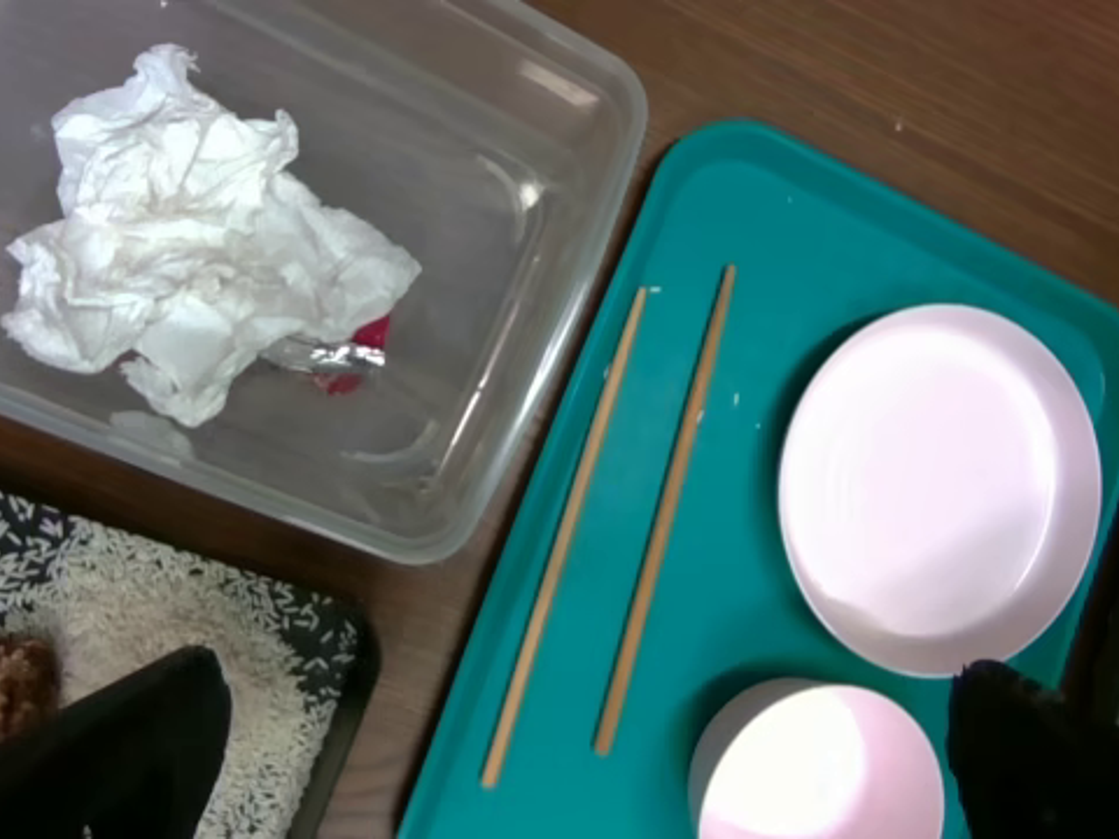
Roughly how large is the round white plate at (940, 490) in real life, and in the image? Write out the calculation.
Actual size ≈ 18.6 cm
Edge pixels: (939, 306), (939, 674)
Size in pixels = 674 - 306 = 368 px
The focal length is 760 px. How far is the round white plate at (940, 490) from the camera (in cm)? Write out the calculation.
Depth = focal length · actual size / size in pixels = 760 · 18.6 / 368 = 38.4 cm
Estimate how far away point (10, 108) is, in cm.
30.5
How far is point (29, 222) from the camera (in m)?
0.306
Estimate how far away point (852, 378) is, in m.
0.380
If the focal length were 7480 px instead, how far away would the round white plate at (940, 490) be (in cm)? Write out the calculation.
Depth = focal length · actual size / size in pixels = 7480 · 18.6 / 368 = 378.1 cm
